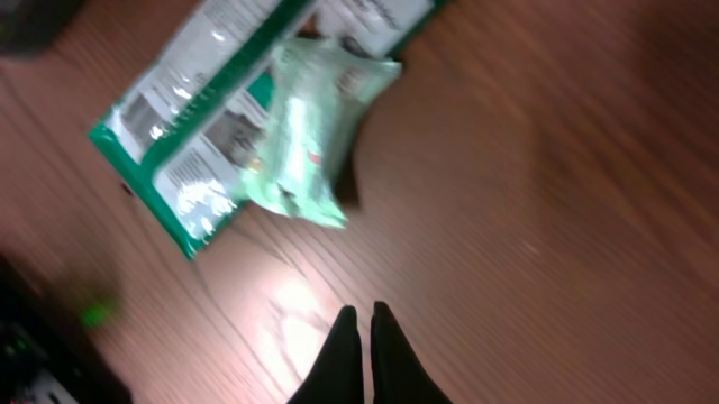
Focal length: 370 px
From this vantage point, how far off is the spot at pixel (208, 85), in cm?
27.3 centimeters from the camera.
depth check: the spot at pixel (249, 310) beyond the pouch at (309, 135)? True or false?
true
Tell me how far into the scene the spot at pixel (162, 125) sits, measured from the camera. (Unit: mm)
That's 283 millimeters.
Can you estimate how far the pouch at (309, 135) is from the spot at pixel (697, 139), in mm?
Roughly 242 millimeters.
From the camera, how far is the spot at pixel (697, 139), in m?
The depth is 0.224 meters.
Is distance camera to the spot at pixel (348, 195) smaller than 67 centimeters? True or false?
true
